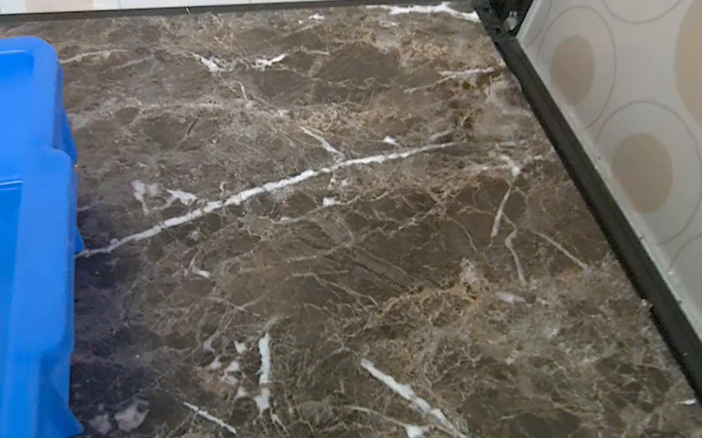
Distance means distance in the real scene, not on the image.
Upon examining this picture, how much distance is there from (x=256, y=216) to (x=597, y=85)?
31.6 cm

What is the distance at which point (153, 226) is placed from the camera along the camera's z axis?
0.315 metres

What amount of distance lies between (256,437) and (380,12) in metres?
0.351

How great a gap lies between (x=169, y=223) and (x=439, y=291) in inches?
6.67

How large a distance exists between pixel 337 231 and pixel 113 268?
5.46 inches

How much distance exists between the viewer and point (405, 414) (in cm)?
28.4

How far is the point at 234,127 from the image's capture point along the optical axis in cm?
37.1

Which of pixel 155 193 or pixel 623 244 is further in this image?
pixel 623 244

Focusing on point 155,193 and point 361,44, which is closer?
point 155,193

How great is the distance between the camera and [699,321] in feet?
1.320

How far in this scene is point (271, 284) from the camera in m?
0.310

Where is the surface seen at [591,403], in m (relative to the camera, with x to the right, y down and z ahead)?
(0.125, 0.091, 0.306)

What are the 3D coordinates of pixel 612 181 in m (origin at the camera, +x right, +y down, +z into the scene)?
(0.209, -0.030, 0.464)

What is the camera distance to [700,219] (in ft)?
1.300

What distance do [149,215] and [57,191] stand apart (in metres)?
0.113

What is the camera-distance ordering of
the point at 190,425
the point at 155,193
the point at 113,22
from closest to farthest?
the point at 190,425, the point at 155,193, the point at 113,22

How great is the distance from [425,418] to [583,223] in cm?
17.2

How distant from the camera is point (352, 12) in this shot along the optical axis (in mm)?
461

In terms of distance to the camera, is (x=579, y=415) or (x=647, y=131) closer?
(x=579, y=415)

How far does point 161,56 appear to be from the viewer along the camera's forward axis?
1.302 feet

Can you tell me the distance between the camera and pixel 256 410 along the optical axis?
0.270 metres

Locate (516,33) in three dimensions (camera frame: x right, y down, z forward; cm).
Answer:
(16.2, -17.7, 55.3)

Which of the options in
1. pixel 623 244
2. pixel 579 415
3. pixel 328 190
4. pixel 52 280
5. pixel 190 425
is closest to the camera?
pixel 52 280
